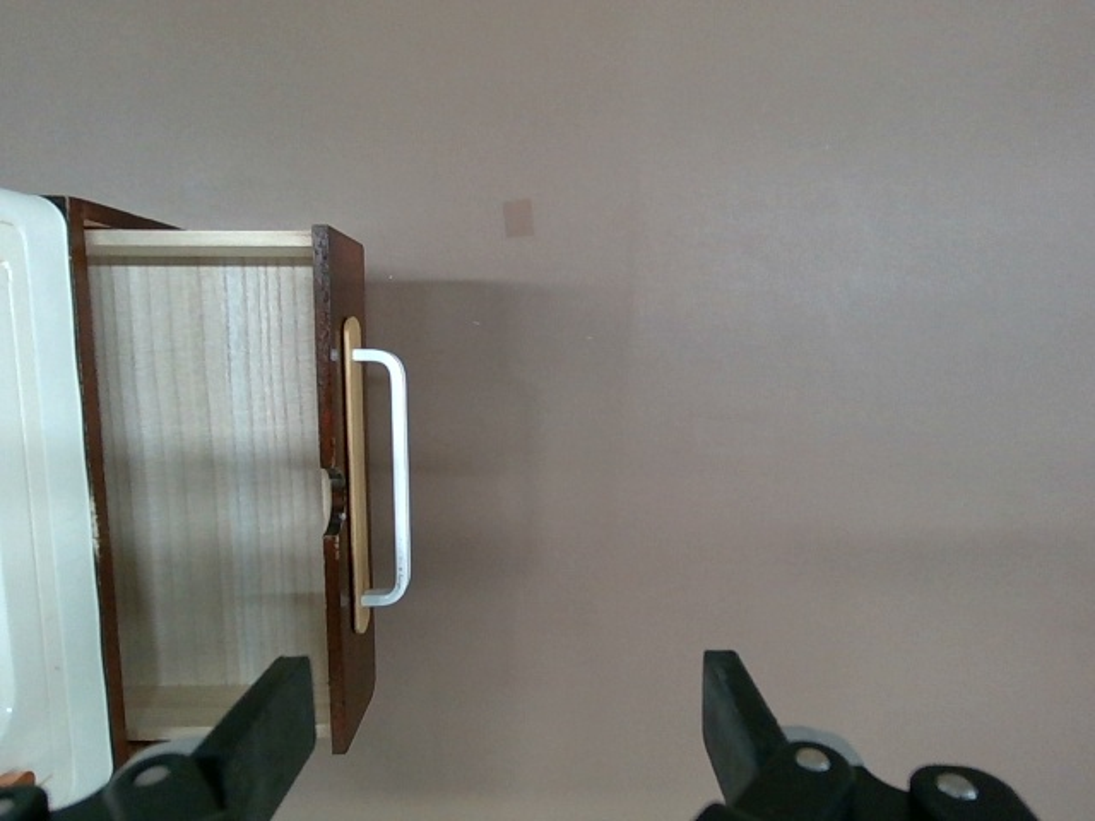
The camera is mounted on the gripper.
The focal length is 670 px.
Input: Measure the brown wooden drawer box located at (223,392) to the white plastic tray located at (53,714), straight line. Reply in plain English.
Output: The real-world distance between the brown wooden drawer box located at (223,392) and the white plastic tray located at (53,714) is approximately 196 millimetres.
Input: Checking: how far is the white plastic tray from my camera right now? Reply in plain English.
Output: Measured from the camera, the white plastic tray is 352 millimetres away.
